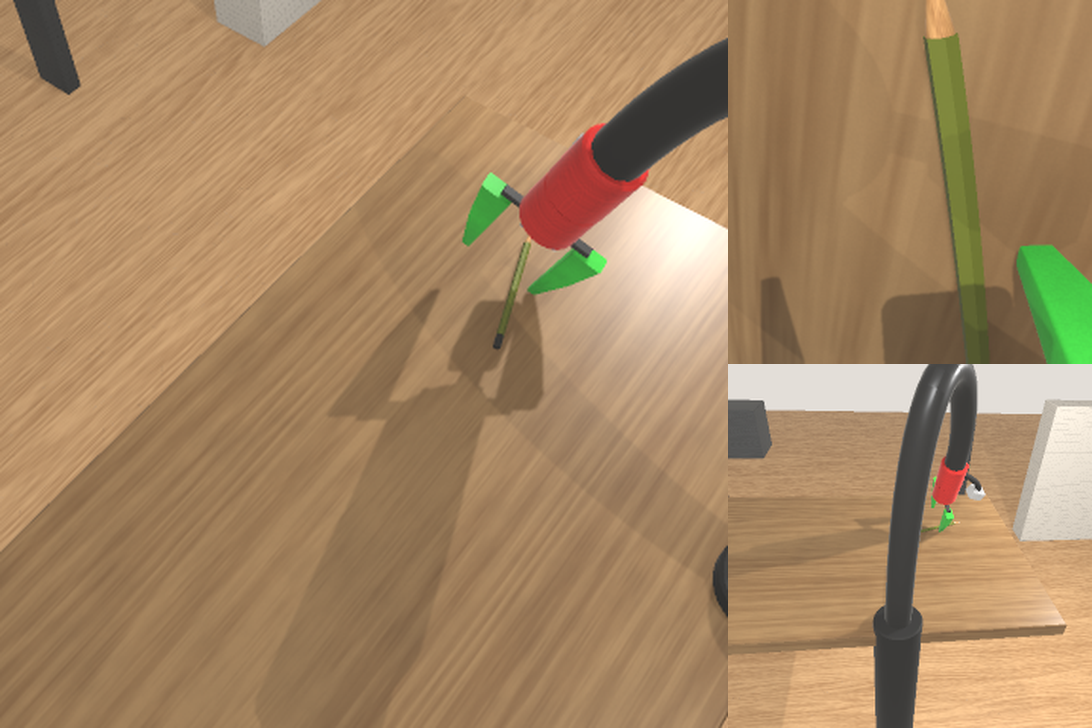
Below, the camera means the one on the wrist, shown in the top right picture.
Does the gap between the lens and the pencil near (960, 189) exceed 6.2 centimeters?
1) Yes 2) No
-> 1
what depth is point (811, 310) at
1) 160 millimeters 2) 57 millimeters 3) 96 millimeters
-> 1
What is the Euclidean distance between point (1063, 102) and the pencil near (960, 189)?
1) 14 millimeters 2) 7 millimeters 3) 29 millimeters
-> 3
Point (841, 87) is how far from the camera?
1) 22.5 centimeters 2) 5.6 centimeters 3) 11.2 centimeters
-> 3
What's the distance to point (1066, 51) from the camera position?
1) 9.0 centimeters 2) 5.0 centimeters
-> 1
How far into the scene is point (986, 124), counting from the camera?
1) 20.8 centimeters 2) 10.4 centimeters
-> 2
